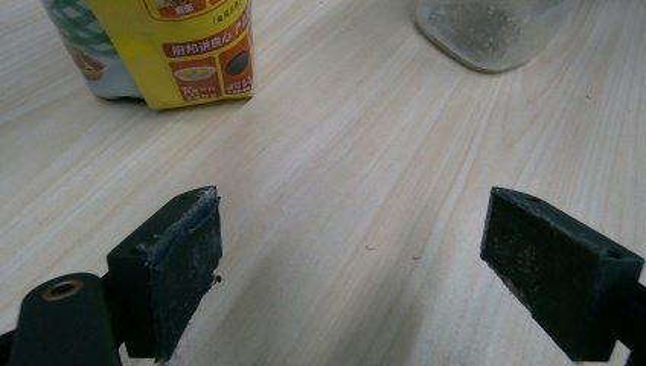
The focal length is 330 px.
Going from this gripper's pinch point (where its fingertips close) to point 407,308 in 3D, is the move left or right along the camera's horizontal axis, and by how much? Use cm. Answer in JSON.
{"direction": "right", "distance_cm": 2.1}

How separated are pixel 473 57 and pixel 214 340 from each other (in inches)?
7.89

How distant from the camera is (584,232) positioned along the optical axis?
68mm

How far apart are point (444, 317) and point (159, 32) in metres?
0.139

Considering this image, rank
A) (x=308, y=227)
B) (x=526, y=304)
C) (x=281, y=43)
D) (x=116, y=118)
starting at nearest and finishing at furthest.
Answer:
1. (x=526, y=304)
2. (x=308, y=227)
3. (x=116, y=118)
4. (x=281, y=43)

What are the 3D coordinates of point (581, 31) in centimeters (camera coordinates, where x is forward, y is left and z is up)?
(22.6, -17.8, 10.5)

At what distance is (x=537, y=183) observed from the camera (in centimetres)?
15.3

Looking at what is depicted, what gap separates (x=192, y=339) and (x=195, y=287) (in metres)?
0.042

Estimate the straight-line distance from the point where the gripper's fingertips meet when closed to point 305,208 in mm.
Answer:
29

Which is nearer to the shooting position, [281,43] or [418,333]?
[418,333]

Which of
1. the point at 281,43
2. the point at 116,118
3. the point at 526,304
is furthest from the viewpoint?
the point at 281,43

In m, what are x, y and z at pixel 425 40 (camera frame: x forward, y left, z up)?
(0.205, -0.064, 0.089)

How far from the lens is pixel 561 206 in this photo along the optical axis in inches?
5.80

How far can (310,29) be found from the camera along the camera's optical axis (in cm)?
20.2

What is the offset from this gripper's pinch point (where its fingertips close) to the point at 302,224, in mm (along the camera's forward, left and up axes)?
(19, 18, -9)

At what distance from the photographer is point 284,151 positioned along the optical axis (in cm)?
15.1

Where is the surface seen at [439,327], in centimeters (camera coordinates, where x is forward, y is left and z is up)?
(11.6, -4.1, -5.1)

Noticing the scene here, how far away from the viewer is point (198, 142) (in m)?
0.150

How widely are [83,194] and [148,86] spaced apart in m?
0.051

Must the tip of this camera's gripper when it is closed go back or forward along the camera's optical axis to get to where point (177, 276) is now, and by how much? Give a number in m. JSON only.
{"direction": "back", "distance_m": 0.045}

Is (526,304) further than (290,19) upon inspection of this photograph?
No

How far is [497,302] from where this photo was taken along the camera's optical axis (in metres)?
0.122

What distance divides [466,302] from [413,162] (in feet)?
0.209

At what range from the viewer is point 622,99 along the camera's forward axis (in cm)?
19.1

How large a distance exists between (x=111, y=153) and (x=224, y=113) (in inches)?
2.03

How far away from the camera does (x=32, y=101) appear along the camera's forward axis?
0.155 metres

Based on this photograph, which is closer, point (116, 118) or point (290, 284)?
point (290, 284)
